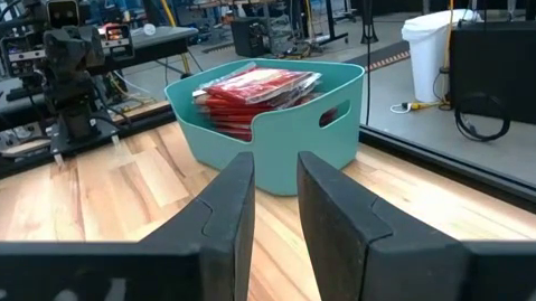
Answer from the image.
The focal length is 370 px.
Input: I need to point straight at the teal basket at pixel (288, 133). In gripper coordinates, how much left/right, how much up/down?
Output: right: 0.035 meters, down: 0.113 meters
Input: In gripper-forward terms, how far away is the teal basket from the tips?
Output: 0.257 meters
